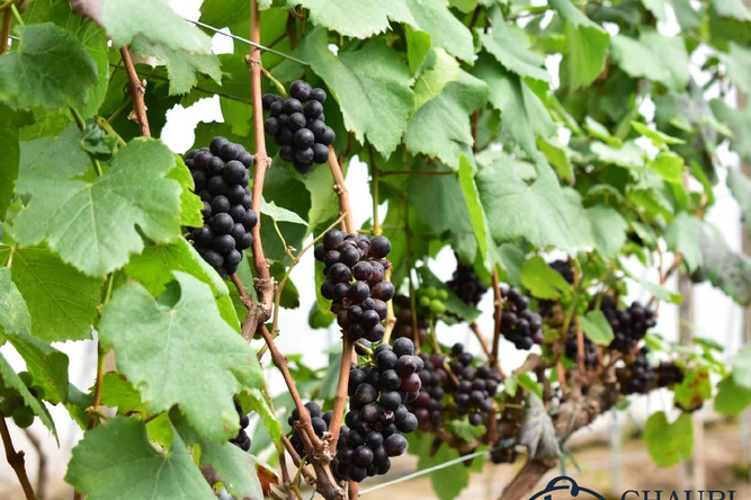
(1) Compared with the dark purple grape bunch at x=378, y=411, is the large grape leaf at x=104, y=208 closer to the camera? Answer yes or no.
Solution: yes
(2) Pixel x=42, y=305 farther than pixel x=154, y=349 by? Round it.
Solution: about 7 inches
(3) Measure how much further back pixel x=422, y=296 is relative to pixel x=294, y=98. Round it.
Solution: about 16 inches
